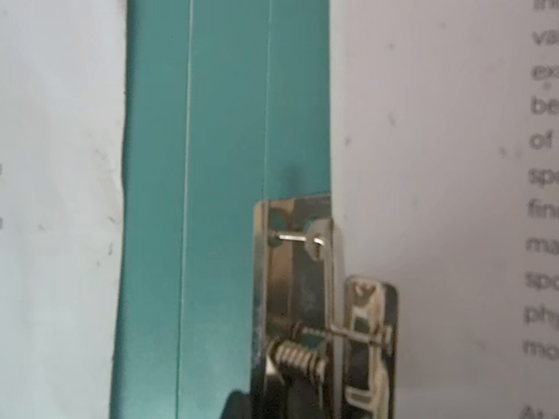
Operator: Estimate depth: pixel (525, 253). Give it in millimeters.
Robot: I'd say 81 mm.
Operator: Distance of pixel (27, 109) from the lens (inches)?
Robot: I'd estimate 4 in.
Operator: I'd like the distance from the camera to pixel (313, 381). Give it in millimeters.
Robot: 90 mm, roughly.
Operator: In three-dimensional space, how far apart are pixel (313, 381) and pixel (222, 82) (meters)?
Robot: Approximately 0.06 m.
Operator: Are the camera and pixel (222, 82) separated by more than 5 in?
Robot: no
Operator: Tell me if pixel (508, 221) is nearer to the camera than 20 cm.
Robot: yes
